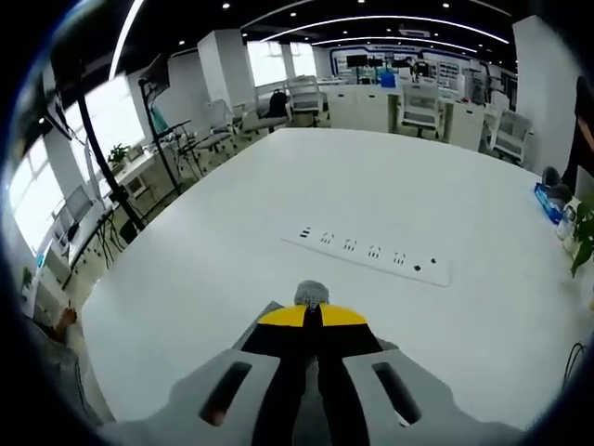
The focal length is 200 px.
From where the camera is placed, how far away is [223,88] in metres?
3.13

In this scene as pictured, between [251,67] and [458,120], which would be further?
[251,67]

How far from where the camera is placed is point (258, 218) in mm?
414

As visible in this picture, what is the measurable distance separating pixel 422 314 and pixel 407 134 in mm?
2872

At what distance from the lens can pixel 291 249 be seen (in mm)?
337

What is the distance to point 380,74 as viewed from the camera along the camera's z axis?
227.6cm

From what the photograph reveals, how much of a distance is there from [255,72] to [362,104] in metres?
3.79

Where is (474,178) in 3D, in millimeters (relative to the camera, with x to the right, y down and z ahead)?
(483, -113, 407)

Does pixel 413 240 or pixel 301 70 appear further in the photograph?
pixel 301 70

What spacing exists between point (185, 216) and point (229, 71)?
4165 mm

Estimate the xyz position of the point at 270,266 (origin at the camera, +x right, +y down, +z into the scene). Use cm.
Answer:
(-6.0, 7.9, 31.5)

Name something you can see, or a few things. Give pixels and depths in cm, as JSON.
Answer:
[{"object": "white power strip", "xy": [371, 252], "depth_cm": 30.5}, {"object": "table", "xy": [186, 260], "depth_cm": 35.0}]

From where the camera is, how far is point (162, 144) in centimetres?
162.9

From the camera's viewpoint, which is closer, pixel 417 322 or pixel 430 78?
pixel 417 322

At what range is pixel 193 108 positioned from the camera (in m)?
3.47

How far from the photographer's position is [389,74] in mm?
2193

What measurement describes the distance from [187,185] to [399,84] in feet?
11.03

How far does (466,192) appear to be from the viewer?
0.37 metres
